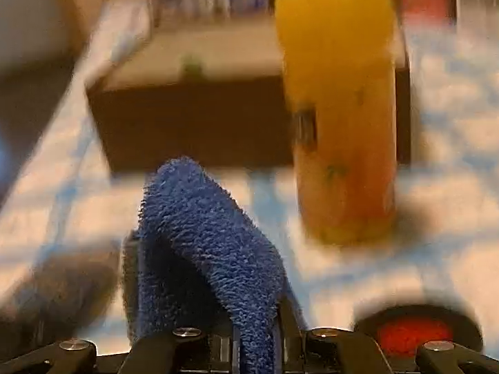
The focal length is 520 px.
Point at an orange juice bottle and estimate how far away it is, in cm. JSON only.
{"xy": [336, 14], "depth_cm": 33.3}
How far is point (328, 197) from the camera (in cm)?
40.5
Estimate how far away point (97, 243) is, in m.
0.49
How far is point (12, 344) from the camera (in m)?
0.30
